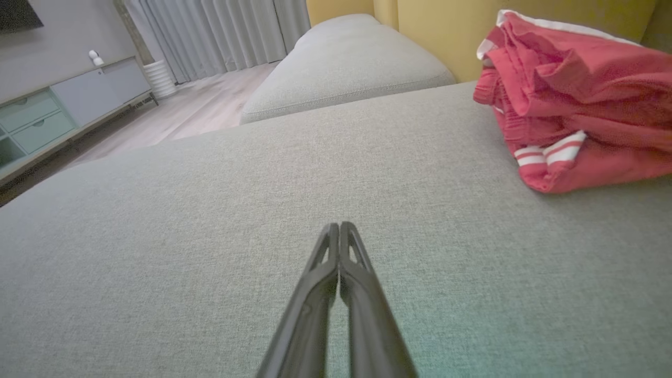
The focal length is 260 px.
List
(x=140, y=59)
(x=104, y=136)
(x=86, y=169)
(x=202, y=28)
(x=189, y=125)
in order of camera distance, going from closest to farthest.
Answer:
(x=86, y=169), (x=189, y=125), (x=104, y=136), (x=140, y=59), (x=202, y=28)

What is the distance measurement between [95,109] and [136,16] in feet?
5.38

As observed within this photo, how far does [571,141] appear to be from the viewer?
16.0 centimetres

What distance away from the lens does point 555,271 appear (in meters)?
0.15

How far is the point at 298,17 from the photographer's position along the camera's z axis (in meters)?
3.17

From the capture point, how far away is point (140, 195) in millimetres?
295

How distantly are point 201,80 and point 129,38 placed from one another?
0.89 m

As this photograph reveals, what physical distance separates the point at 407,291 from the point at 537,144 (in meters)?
0.16

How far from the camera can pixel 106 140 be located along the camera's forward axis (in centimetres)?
209.7

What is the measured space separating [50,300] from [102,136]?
2.89 m

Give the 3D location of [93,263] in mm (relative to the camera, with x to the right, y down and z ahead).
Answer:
(-219, 48, 226)

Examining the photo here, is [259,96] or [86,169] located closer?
[86,169]

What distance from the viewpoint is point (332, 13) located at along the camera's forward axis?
242.9cm

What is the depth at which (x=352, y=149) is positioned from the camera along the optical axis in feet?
0.90

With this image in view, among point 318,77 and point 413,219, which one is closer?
point 413,219

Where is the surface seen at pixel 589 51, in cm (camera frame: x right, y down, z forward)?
(16.9, -10.6, 16.3)

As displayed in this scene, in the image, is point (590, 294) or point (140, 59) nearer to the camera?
point (590, 294)

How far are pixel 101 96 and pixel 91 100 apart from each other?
0.11 metres

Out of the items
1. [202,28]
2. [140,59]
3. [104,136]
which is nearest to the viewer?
[104,136]

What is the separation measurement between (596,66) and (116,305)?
0.36 meters

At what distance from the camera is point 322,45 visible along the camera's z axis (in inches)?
41.81

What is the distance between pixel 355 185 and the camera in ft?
0.75

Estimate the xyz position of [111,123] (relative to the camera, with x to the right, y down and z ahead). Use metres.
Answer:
(-2.333, -0.906, 2.606)
